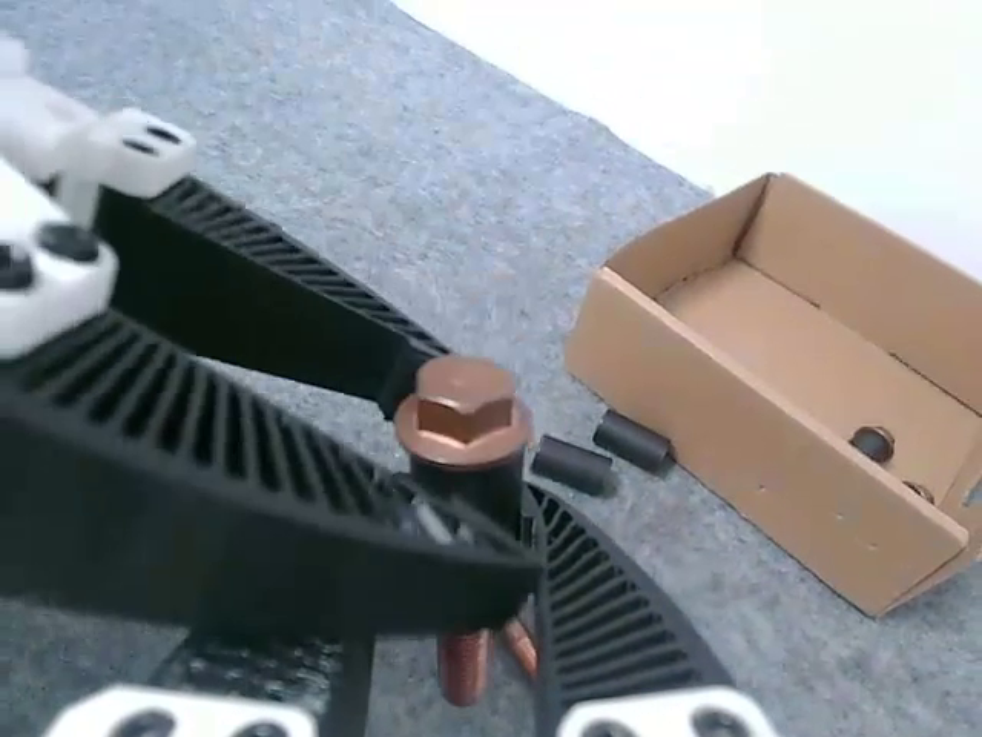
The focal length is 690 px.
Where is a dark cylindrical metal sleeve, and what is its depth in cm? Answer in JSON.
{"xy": [560, 461], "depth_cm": 31.3}
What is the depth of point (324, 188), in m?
0.44
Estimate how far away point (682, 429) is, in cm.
33.2
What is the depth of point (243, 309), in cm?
11.3
